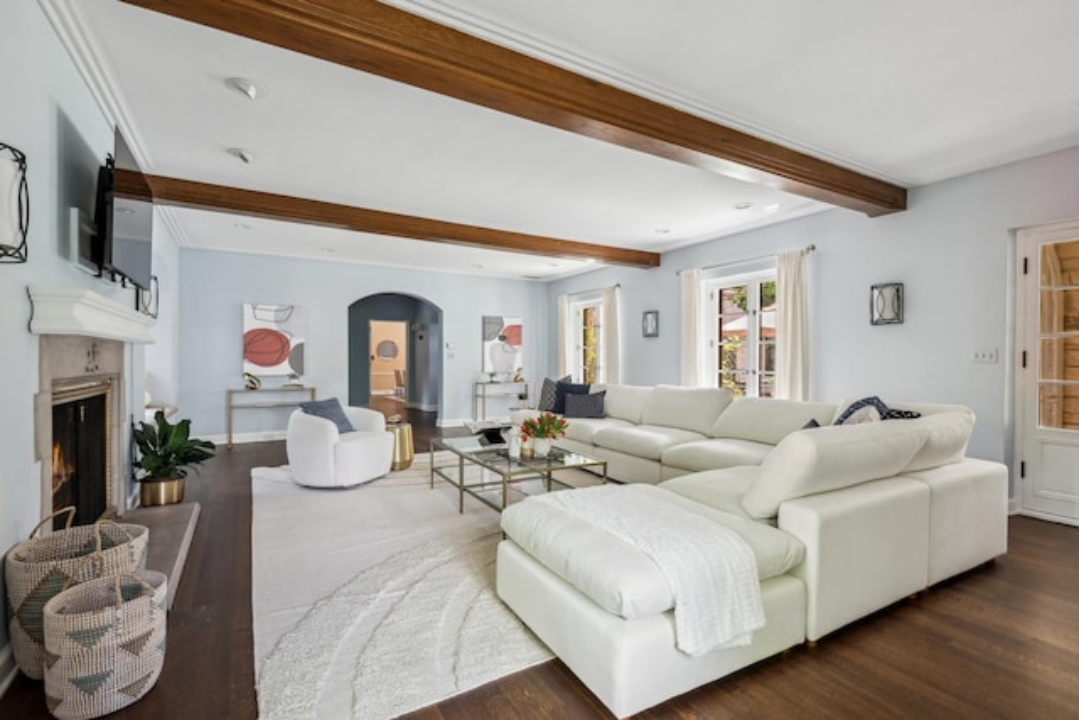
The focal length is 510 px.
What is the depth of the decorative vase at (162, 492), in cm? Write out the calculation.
Opposite edges: (139, 494), (184, 491)
Physical size ≈ 31.7 cm
Apparent size = √((184 − 139)² + (494 − 491)²) = 45 px
Distance = focal length × physical size ÷ apparent size = 510 × 31.7 ÷ 45 = 359.3 cm
